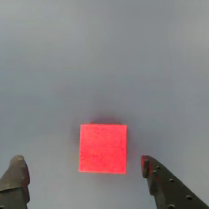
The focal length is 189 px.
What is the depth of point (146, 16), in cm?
17.6
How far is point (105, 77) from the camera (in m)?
0.171
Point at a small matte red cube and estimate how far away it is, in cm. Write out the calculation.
Position in the image: (103, 146)
Endpoints: (103, 123), (103, 173)
Span in pixels = 173 - 123 = 50 px
Physical span ≈ 3.4 cm
Distance = focal length × physical span / span in pixels = 189 × 3.4 / 50 = 12.9 cm
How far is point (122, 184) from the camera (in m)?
0.161
